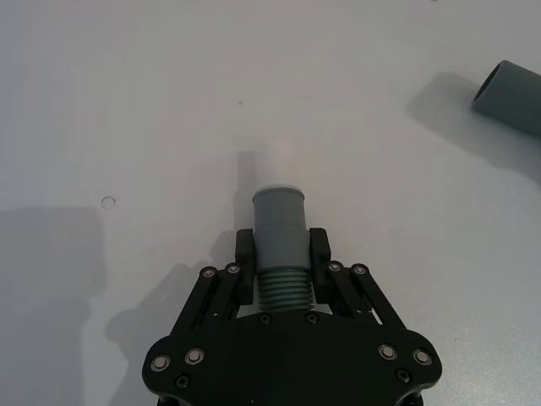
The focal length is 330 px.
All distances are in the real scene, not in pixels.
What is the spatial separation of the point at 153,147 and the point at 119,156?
0.017 metres

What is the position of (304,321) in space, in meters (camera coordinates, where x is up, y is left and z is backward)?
(-0.040, -0.012, -0.114)

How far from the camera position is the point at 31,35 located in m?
0.185

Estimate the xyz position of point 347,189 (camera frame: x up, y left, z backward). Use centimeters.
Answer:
(0.8, -4.0, -17.3)

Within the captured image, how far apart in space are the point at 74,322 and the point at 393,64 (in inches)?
8.64

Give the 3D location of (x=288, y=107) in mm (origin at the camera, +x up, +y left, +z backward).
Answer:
(54, -11, -185)

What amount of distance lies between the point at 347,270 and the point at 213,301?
6.0 cm

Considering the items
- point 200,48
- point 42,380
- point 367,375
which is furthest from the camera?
point 200,48

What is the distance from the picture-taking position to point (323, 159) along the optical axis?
0.177 metres

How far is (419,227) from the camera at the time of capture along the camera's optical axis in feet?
0.564

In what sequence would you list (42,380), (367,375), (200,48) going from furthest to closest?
(200,48) > (42,380) > (367,375)

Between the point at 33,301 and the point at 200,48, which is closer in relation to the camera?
the point at 33,301

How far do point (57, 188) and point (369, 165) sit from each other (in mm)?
156

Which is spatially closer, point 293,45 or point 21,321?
point 21,321

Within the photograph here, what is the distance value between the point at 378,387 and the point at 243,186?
0.342 feet

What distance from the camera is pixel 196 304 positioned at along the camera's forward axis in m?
0.136

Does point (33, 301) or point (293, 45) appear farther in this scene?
point (293, 45)

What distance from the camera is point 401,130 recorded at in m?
0.189

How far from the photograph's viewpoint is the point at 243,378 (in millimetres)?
97

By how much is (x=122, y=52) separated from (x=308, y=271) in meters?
0.158

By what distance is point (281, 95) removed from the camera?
18.7 centimetres

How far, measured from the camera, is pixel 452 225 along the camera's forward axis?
175 mm

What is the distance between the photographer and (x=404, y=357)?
0.339ft
